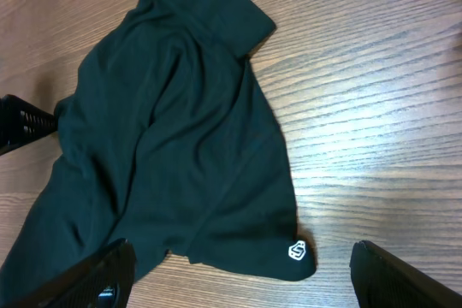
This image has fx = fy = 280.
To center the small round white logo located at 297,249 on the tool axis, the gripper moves 5.4 centimetres right and 13.0 centimetres down.
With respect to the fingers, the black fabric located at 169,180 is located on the left.
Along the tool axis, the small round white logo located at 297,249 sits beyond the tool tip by 13.8 centimetres.
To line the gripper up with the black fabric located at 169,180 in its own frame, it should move 9.2 centimetres left and 10.5 centimetres down.
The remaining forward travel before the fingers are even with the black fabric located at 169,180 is 22.8 centimetres.
